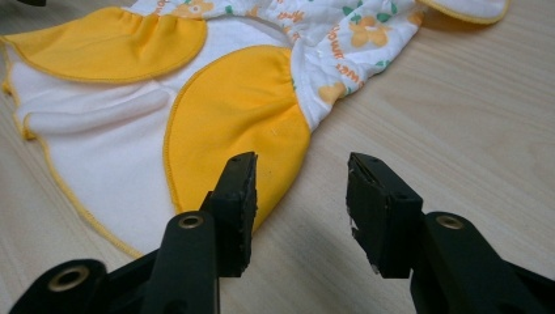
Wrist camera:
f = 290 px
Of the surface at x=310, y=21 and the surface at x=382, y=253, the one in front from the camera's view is the surface at x=382, y=253.
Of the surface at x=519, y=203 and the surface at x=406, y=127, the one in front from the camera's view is the surface at x=519, y=203.
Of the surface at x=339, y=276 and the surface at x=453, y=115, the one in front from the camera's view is the surface at x=339, y=276.
